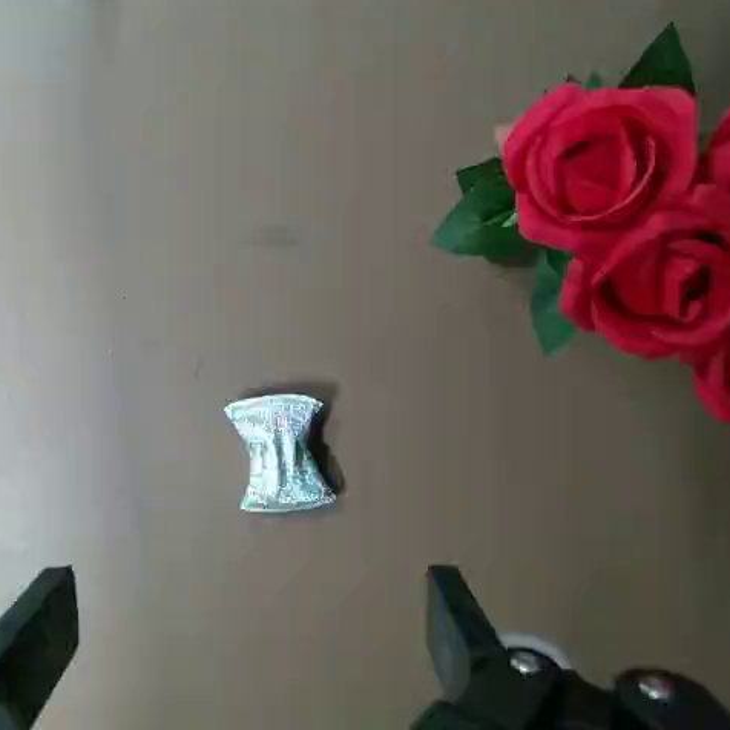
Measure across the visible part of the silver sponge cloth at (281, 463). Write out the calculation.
True span ≈ 11.7 cm
Edge pixels: (271, 396), (288, 511)
Span in the image = √((288 − 271)² + (511 − 396)²) = 116 px
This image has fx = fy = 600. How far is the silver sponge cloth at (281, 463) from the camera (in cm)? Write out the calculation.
Distance from the camera = focal length × true span / span in the image = 600 × 11.7 / 116 = 60.5 cm
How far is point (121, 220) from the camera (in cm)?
57.6
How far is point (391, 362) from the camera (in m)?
0.584
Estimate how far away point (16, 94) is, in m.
0.565
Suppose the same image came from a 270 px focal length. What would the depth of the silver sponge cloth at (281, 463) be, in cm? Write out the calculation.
Distance from the camera = focal length × true span / span in the image = 270 × 11.7 / 116 = 27.2 cm
